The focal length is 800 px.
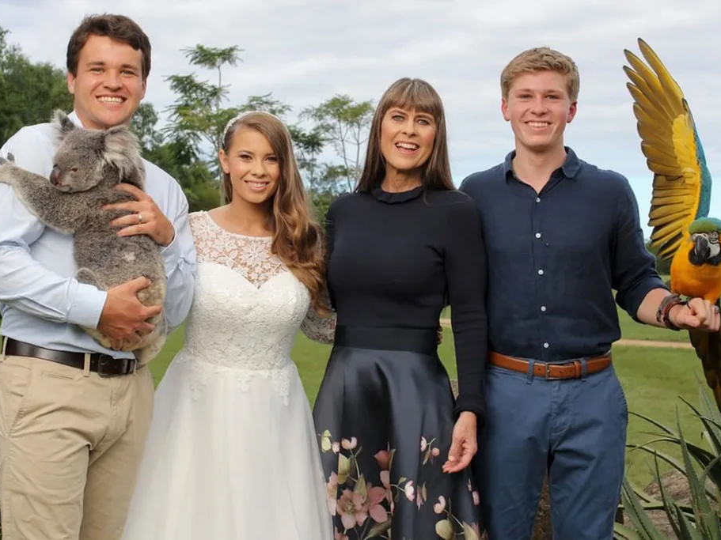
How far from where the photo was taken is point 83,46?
10.6ft

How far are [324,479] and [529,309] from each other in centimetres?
109

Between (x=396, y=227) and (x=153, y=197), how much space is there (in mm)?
1052

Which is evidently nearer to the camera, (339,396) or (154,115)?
(339,396)

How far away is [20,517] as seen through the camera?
115 inches

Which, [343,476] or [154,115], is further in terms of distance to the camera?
[154,115]

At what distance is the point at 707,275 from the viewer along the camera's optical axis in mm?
2978

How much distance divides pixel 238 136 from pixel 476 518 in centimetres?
194

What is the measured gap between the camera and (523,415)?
3.13 metres

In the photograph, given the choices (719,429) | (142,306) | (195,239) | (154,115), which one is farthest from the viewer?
(154,115)

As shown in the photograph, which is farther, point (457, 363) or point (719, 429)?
point (719, 429)

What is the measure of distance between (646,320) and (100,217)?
7.31 ft

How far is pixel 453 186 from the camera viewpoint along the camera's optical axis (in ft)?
11.2

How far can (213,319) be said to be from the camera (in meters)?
3.46

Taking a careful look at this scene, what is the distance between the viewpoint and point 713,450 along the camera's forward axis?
4812mm

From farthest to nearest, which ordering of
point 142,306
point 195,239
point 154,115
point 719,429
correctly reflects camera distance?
1. point 154,115
2. point 719,429
3. point 195,239
4. point 142,306

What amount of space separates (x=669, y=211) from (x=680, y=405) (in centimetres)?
769

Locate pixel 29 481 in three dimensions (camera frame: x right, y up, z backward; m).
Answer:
(-1.20, -0.76, -2.91)

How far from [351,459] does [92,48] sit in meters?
1.95

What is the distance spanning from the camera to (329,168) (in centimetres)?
3933

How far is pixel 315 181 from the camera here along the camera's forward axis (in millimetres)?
38934

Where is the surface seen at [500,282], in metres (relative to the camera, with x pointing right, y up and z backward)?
(0.57, -0.05, -3.26)

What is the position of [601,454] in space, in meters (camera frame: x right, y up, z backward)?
(0.94, -0.72, -3.13)
